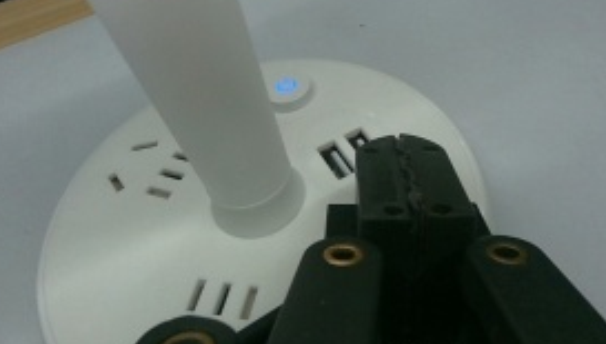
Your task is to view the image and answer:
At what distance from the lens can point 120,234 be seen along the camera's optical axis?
127mm

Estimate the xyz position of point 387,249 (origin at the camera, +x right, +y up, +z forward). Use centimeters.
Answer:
(1.3, -1.2, 7.5)

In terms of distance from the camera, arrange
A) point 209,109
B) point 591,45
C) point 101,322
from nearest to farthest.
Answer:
point 209,109 < point 101,322 < point 591,45

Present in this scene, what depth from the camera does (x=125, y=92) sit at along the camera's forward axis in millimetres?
212

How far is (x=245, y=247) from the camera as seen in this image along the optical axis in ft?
0.39

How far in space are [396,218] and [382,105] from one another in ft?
0.23

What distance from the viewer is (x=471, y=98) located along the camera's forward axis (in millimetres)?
174

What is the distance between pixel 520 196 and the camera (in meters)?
0.14

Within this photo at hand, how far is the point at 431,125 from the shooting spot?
5.19 inches

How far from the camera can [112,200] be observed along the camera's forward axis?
135 millimetres

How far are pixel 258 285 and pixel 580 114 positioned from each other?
127 millimetres

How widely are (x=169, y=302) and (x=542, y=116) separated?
0.14 m

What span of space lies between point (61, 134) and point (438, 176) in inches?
6.69

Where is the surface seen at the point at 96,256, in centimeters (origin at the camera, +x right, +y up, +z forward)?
(-5.1, -2.1, 12.4)

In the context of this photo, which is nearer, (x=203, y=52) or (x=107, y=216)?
(x=203, y=52)

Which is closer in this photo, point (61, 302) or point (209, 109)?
point (209, 109)

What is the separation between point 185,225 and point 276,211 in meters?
0.03

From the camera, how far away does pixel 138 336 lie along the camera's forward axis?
0.359 feet

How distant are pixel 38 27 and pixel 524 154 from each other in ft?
0.85

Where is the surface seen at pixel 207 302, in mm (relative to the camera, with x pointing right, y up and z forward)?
(-21, -29, 111)

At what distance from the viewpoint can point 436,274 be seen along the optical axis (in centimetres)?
7.4

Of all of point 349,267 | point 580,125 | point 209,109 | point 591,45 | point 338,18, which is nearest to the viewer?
point 349,267

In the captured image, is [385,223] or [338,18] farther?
[338,18]
